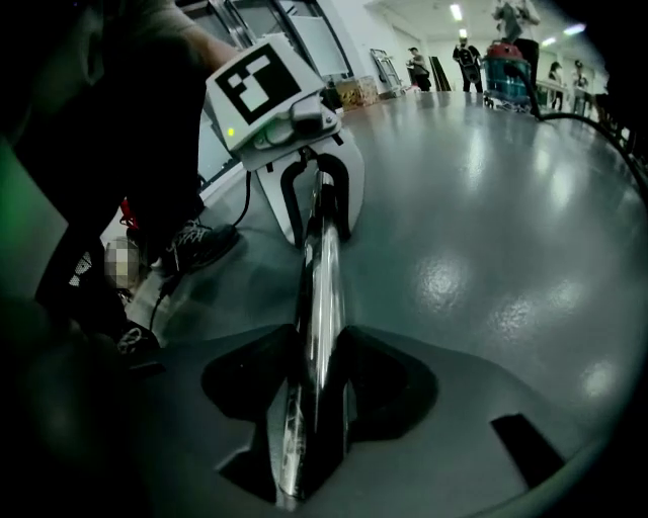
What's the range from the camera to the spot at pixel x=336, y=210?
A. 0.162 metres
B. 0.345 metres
A. 0.162 metres
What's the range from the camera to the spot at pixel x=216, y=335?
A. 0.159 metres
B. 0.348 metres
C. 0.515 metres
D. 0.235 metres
A. 0.159 metres
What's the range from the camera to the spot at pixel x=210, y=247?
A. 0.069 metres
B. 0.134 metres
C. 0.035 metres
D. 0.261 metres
D. 0.261 metres
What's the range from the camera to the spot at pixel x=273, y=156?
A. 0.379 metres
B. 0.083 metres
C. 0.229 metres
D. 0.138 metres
D. 0.138 metres
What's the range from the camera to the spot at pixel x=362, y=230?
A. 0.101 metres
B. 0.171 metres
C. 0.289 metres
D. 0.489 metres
B. 0.171 metres
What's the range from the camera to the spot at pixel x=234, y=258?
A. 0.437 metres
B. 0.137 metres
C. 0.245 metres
C. 0.245 metres
